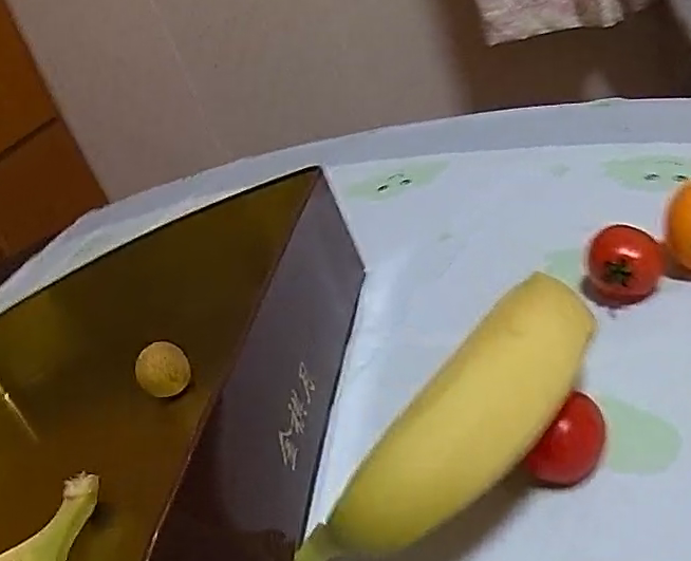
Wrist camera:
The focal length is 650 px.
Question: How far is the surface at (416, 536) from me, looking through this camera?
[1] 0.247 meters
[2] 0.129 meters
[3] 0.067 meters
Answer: [2] 0.129 meters

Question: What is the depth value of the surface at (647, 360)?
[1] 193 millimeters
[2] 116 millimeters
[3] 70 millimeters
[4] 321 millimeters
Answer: [1] 193 millimeters

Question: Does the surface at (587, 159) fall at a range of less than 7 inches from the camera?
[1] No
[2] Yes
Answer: [1] No

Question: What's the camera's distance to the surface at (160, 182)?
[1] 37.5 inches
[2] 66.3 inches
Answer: [2] 66.3 inches

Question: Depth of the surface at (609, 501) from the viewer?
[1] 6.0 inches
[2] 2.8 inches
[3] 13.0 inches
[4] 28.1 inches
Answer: [1] 6.0 inches

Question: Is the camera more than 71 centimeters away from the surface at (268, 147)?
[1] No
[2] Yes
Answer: [2] Yes

